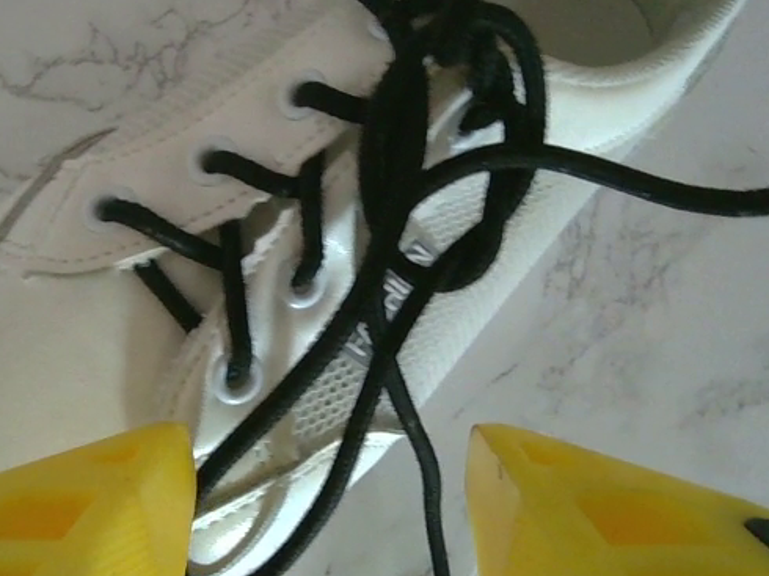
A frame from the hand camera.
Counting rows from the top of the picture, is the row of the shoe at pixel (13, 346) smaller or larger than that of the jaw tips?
The row number is smaller for the shoe at pixel (13, 346).
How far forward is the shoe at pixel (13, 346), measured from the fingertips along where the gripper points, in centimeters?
That'd be 0.9 centimeters.
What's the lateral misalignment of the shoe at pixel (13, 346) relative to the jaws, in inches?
For the shoe at pixel (13, 346): 2.0 inches left.
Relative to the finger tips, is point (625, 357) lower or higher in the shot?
Point (625, 357) is higher in the shot.
